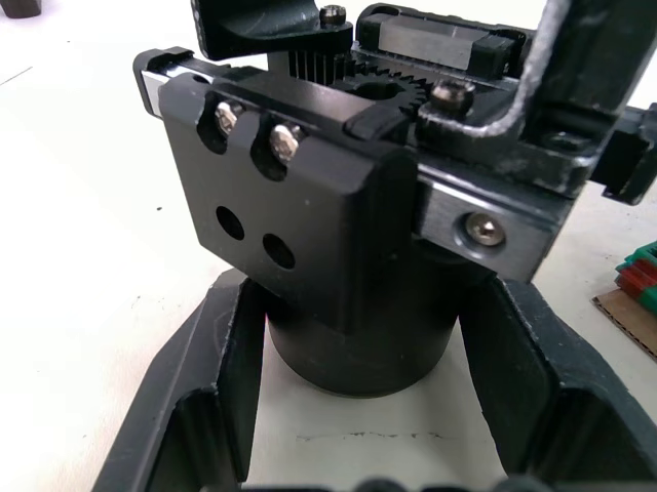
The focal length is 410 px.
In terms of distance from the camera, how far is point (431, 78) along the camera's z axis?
6.8 centimetres

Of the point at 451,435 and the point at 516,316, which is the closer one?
the point at 516,316

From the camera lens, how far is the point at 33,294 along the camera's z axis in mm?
112

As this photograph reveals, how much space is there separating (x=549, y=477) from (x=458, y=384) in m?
0.032

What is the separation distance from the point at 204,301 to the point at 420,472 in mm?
56

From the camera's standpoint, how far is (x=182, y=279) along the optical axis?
115 mm

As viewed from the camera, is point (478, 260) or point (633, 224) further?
point (633, 224)

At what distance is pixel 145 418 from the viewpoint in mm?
55

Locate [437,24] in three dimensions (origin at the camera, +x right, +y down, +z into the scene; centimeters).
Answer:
(1.9, -3.8, 6.9)

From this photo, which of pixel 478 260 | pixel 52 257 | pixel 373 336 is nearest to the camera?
pixel 478 260

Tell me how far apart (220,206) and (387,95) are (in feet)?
0.106

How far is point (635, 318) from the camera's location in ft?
0.349

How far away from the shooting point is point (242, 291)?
0.234 feet

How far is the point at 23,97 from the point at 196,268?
16.3cm

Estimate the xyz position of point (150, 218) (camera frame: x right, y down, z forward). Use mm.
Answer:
(-59, -9, 133)

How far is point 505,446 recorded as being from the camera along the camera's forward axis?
68mm

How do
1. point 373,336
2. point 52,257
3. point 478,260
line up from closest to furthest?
point 478,260, point 373,336, point 52,257

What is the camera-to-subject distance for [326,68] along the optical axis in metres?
0.073

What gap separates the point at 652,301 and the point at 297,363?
95mm

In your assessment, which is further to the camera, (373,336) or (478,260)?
(373,336)

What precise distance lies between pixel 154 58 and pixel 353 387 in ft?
0.241

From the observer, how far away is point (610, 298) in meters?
0.111

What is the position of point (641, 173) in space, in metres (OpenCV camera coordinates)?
(0.045, -0.010, 0.057)
